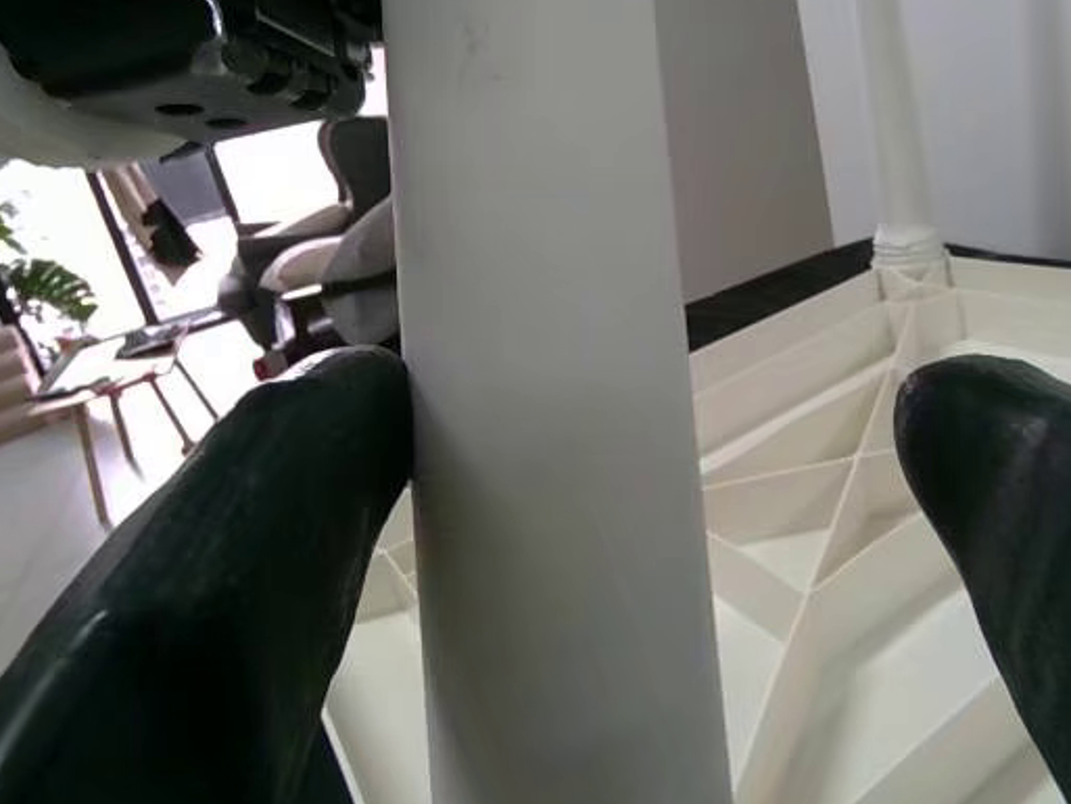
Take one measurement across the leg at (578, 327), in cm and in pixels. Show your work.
Physical size: about 3.2 cm
Edge pixels: (401, 339), (683, 320)
Size in the image = sqrt((683 - 401)^2 + (339 - 320)^2) = 283 px
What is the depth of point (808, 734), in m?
0.256
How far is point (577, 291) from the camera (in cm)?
8.8
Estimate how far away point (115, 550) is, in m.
0.061
